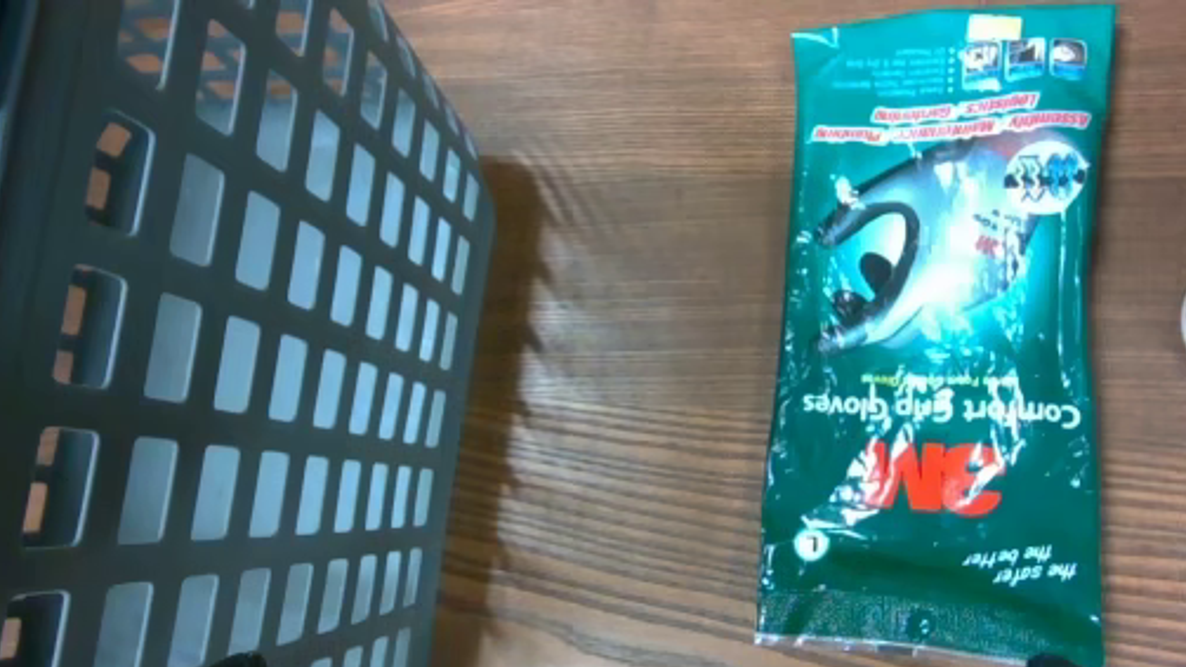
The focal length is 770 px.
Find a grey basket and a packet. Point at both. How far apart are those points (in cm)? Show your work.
Grey basket: at (201, 248), depth ~ 19.7 cm
Packet: at (934, 456), depth ~ 33.1 cm
Difference across the image ~ 24.7 cm
Depth difference = 33.1 - 19.7 = 13.4 cm
Straight-line distance = sqrt(difference across the image**2 + depth difference**2) = sqrt(24.7**2 + 13.4**2) = 28.1 cm
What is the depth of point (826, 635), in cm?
33.4
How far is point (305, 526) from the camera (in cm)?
25.7
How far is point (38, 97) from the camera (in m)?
0.147
